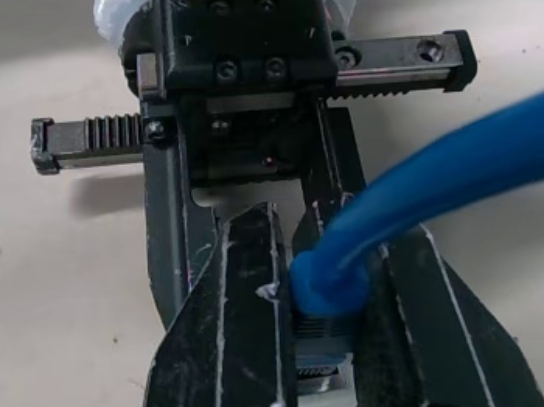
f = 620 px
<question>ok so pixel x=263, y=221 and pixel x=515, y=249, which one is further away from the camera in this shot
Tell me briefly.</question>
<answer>Pixel x=515, y=249, by depth.</answer>
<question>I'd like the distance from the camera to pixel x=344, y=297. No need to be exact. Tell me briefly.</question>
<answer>7 cm from the camera.</answer>
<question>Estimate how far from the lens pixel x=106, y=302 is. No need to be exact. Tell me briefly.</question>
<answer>14 cm or so.</answer>
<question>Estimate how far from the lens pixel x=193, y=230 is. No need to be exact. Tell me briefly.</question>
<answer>About 12 cm.</answer>
